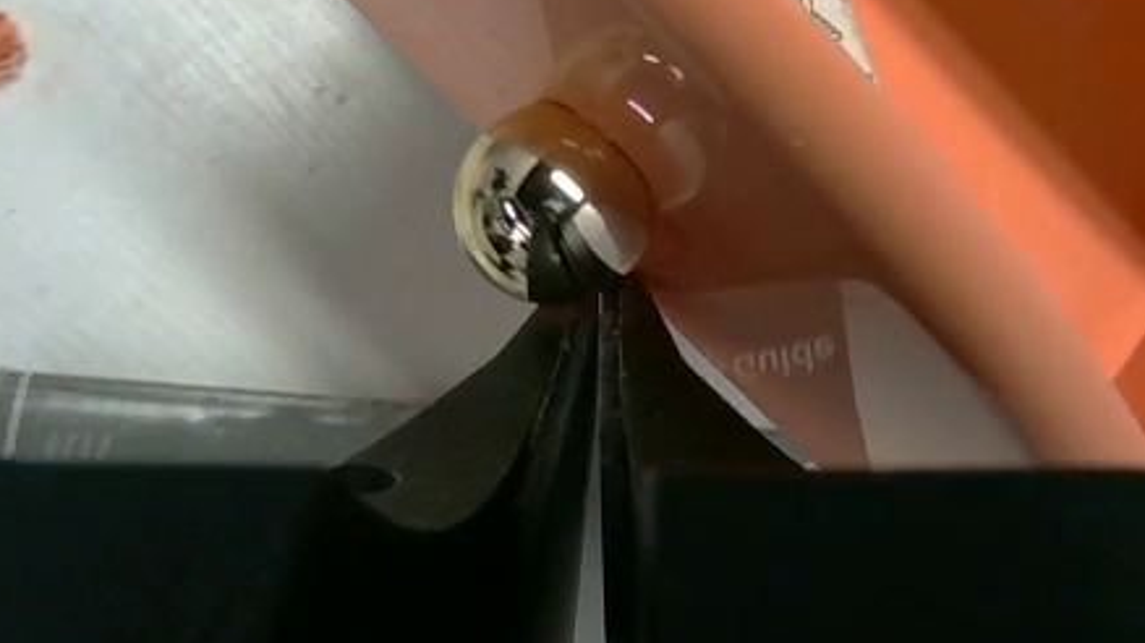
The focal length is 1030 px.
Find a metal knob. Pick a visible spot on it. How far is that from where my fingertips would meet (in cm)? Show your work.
Where the fingertips would meet: at (600, 296), depth ~ 14.9 cm
Metal knob: at (552, 207), depth ~ 11.8 cm
Forward = object depth - fingertip depth = 11.8 - 14.9 = -3.1 cm
Right of the fingertips ~ -0.4 cm
Down from the fingertips ~ -1.4 cm
Distance = sqrt(forward**2 + right**2 + down**2) = sqrt((-3.1)**2 + (-0.4)**2 + (-1.4)**2) = 3.4 cm
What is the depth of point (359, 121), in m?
0.314
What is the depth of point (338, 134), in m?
0.311
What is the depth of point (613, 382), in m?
0.102
